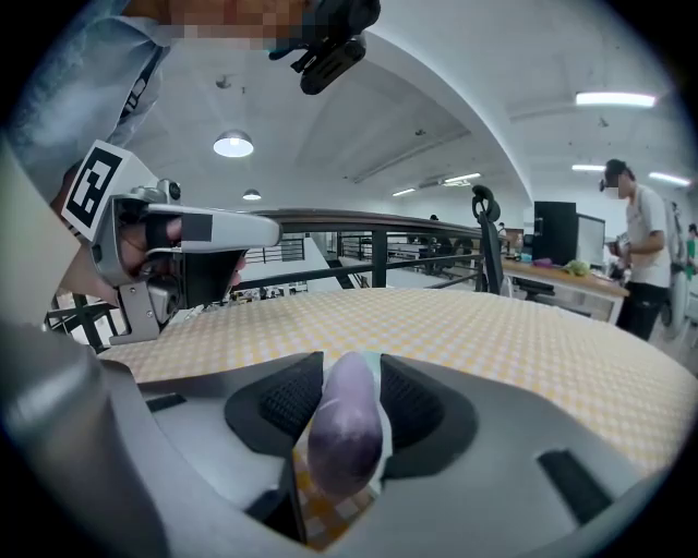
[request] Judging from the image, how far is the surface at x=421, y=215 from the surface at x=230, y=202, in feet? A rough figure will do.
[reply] 24 ft
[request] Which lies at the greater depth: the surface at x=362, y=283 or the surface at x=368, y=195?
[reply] The surface at x=368, y=195
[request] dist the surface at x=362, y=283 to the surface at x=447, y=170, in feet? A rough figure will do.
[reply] 16 ft
